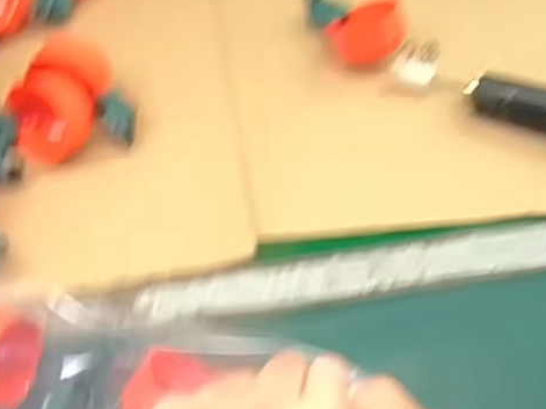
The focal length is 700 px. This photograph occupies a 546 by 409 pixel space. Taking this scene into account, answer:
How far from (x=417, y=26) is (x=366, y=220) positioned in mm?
295

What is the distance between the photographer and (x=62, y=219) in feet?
1.75

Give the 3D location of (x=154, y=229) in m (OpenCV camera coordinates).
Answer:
(-0.091, 0.020, 0.541)

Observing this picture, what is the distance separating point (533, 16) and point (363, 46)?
0.23 metres

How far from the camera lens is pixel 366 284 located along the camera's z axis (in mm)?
484

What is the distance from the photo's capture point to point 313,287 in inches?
19.02

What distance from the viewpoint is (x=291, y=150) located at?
555 mm

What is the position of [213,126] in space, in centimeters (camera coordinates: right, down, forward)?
(-4.8, -6.3, 57.3)

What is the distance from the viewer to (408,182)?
0.54m

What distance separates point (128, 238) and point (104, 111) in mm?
102

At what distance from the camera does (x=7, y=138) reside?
0.54 metres

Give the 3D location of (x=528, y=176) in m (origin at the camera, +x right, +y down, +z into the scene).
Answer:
(0.196, -0.021, 0.531)

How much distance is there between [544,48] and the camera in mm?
690

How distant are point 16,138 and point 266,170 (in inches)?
7.63

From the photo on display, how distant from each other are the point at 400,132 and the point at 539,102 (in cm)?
11.4

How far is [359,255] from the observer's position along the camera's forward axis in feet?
1.64

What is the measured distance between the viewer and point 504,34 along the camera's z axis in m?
0.71
